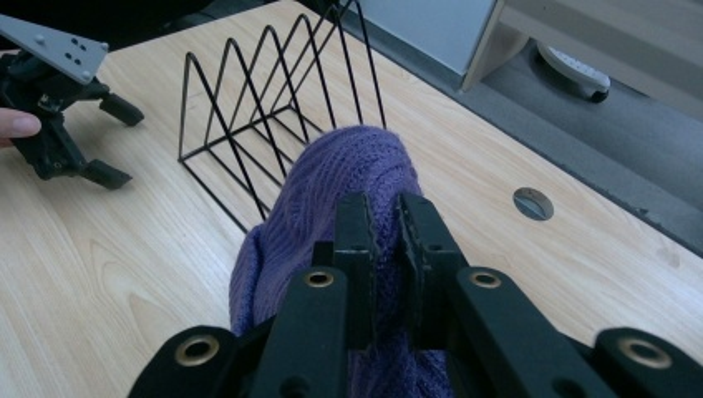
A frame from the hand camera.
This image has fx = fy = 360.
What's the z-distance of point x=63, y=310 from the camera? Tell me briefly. The camera is 29.1 cm from point x=63, y=310.
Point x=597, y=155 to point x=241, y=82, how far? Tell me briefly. 144.1 cm
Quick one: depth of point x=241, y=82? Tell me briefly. Around 49.7 cm.
